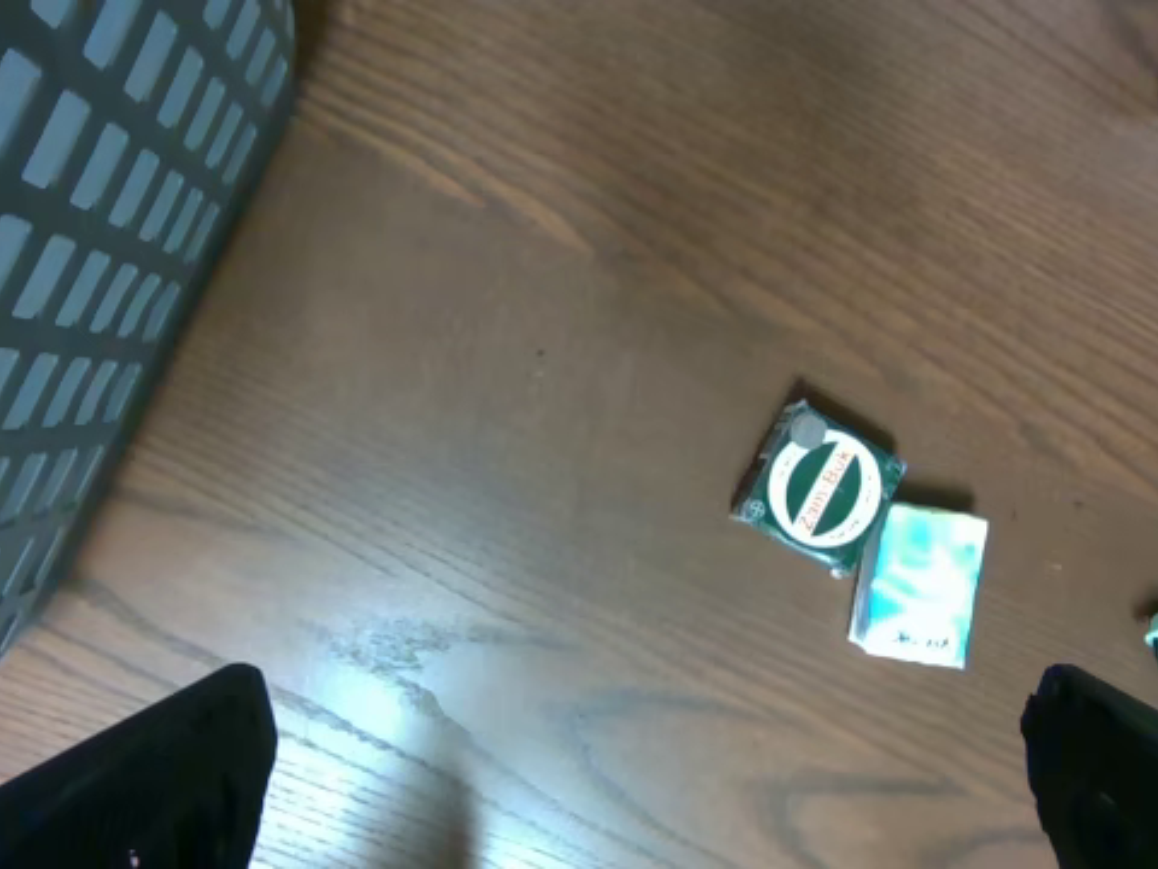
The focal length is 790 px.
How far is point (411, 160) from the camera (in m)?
0.382
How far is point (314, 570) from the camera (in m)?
0.374
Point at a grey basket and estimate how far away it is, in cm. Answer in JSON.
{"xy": [75, 119], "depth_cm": 21.3}
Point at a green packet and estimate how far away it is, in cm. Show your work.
Pixel: (816, 491)
Edges: (761, 454), (876, 521)
Apparent span = √((876 − 761)² + (521 − 454)²) = 133 px
Actual span ≈ 6.4 cm
Depth = focal length × actual span / apparent span = 790 × 6.4 / 133 = 38.0 cm
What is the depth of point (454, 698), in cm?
38.1
